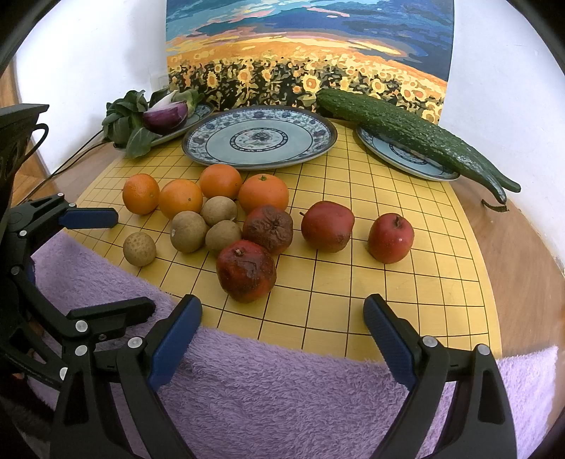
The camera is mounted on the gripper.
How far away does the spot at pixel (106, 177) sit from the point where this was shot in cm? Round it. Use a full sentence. The image puts the spot at pixel (106, 177) at a depth of 21cm.
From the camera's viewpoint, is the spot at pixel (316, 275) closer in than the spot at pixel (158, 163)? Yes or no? yes
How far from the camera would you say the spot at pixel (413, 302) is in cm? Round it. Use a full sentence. The camera sees the spot at pixel (413, 302) at a depth of 12cm.
